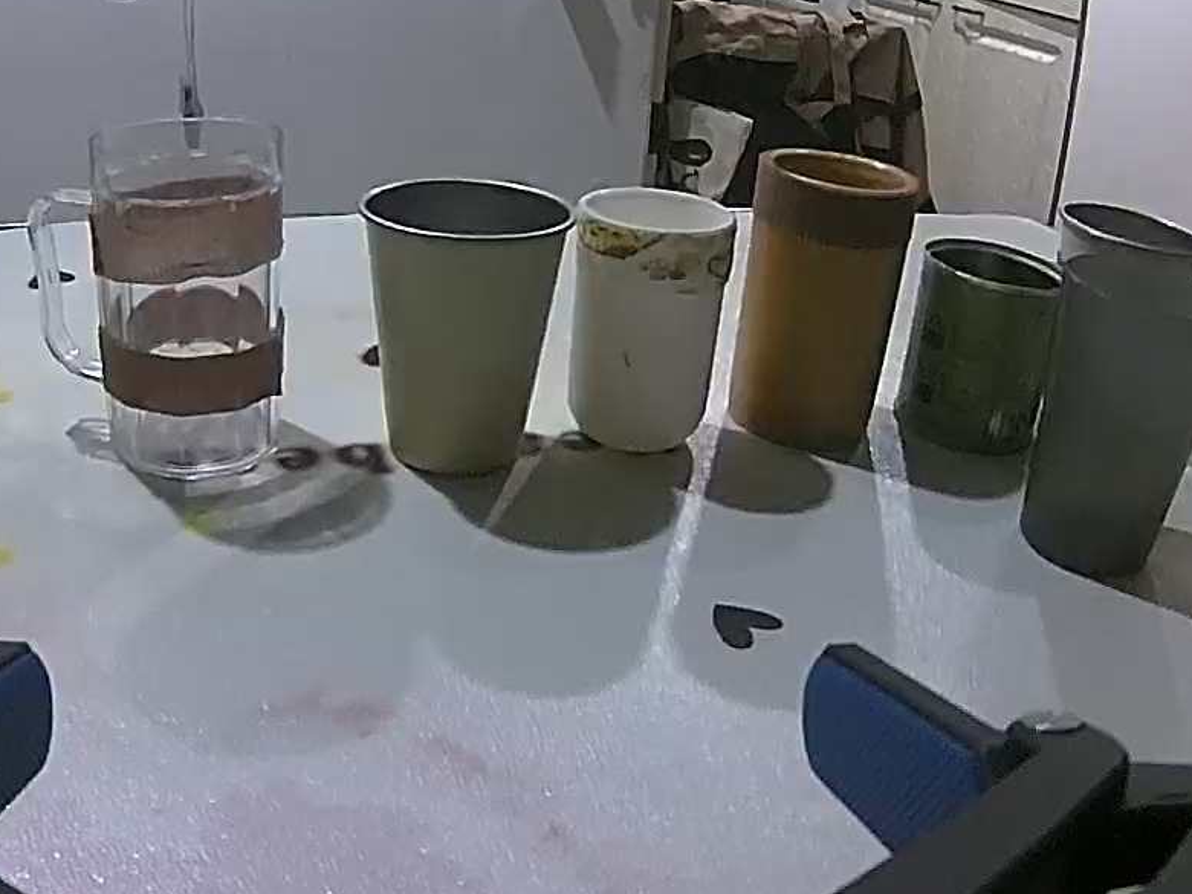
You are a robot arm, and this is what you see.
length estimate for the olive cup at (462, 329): 12.1 cm.
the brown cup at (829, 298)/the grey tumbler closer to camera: The grey tumbler.
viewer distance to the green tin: 46.8 cm.
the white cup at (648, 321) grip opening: 5.9 cm.
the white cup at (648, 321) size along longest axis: 11.1 cm.
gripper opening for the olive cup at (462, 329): 6.5 cm.
